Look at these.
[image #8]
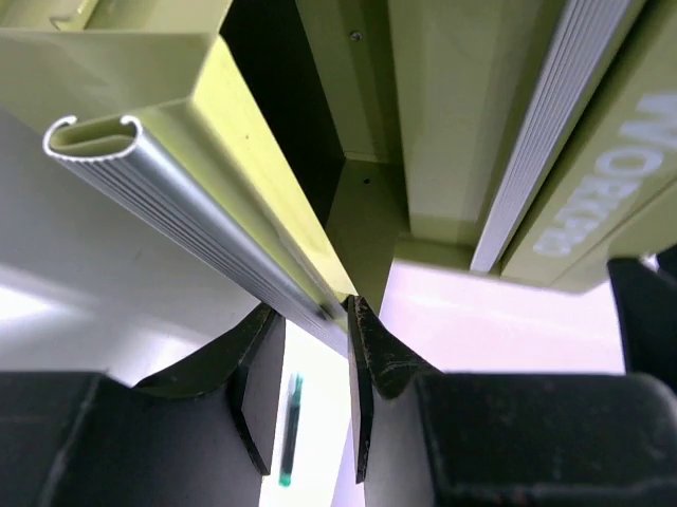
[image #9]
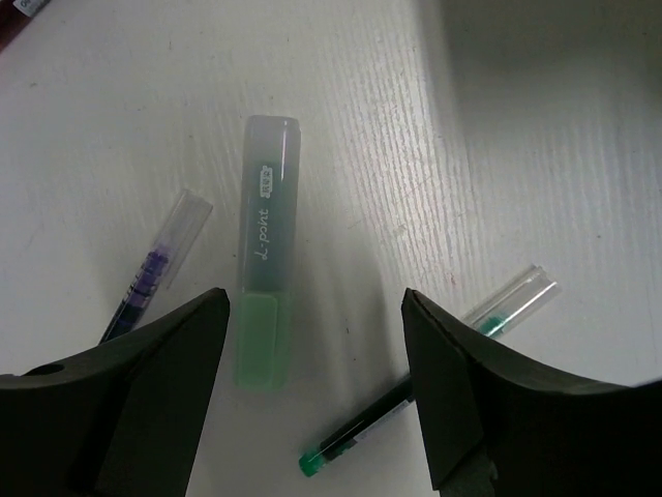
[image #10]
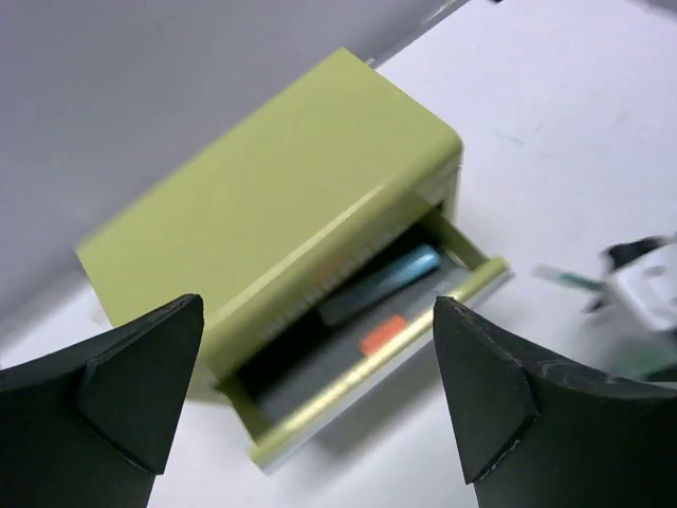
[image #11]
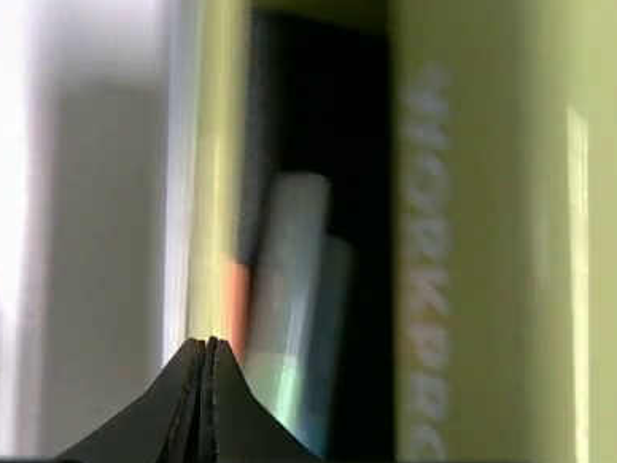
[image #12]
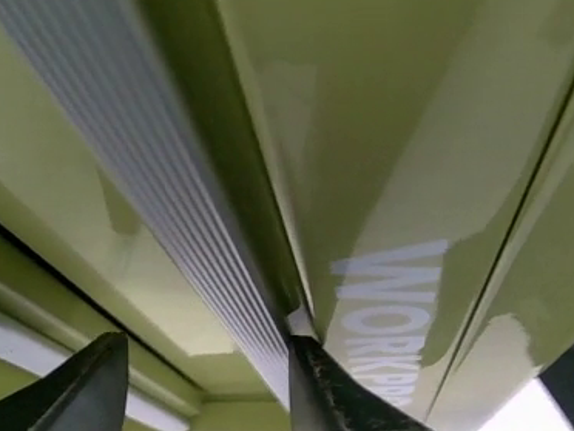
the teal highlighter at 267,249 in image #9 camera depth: 18.0 cm
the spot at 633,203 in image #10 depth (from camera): 46.6 cm
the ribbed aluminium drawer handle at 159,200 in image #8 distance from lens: 6.2 cm
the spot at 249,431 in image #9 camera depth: 19.0 cm
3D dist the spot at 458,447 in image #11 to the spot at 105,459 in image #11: 13.3 cm
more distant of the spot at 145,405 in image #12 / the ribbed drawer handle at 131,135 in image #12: the spot at 145,405 in image #12
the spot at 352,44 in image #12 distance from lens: 6.0 cm
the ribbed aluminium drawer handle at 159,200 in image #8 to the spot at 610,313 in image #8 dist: 81.8 cm
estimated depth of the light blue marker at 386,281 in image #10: 37.5 cm
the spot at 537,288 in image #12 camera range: 10.8 cm
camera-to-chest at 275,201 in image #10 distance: 30.2 cm
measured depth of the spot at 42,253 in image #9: 18.2 cm
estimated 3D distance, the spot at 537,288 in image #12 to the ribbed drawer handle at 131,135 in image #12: 7.5 cm
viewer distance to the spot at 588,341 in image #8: 69.3 cm
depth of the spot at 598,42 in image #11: 17.6 cm
